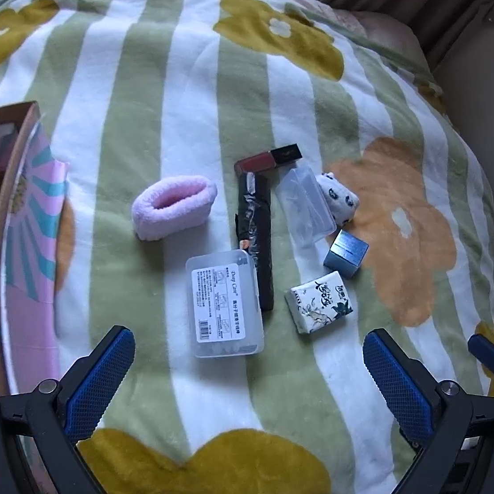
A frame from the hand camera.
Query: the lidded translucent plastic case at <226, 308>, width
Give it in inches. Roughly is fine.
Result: approx. 2 inches
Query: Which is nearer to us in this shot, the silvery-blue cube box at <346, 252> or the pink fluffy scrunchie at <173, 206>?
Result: the pink fluffy scrunchie
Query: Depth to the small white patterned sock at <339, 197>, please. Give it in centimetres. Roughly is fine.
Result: approx. 31 centimetres
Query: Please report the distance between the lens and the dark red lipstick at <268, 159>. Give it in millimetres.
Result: approx. 305 millimetres
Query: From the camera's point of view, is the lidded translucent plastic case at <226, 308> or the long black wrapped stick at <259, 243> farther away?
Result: the long black wrapped stick
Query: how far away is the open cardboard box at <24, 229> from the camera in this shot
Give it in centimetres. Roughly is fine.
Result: approx. 16 centimetres
